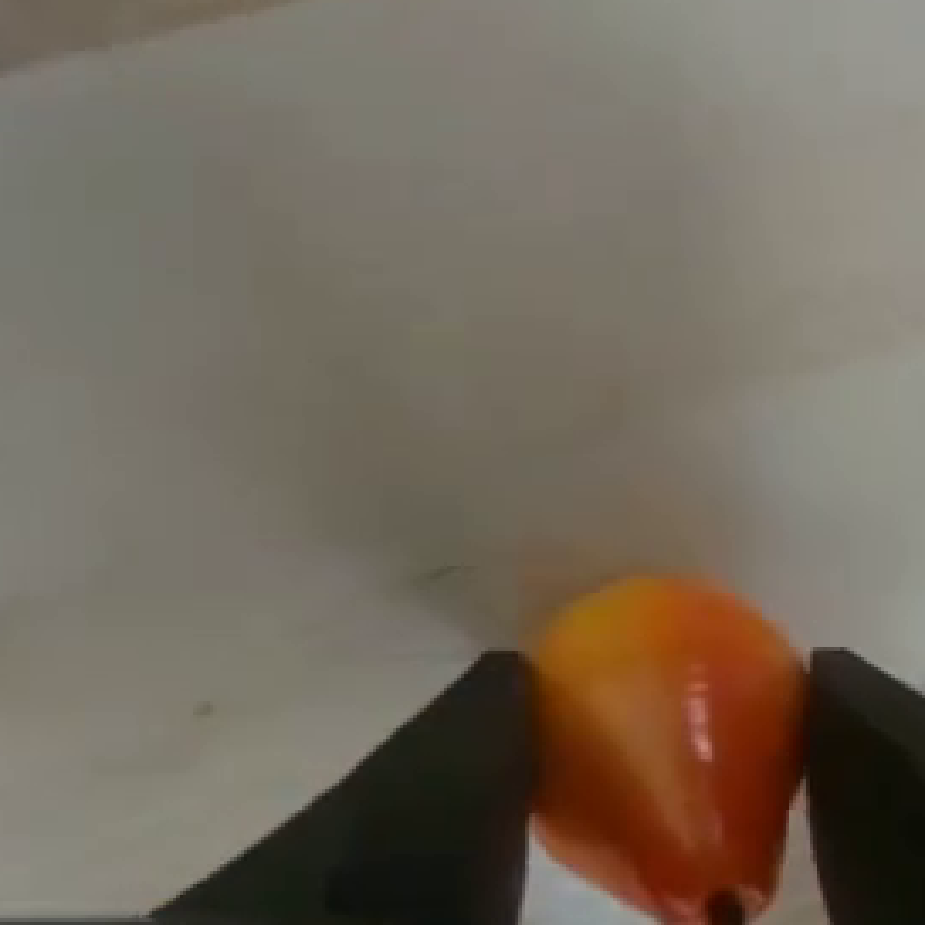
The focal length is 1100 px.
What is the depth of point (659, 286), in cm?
10.1
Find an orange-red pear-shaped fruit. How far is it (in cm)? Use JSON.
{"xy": [665, 665], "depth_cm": 9.6}
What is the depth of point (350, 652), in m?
0.112
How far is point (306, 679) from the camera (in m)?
0.112
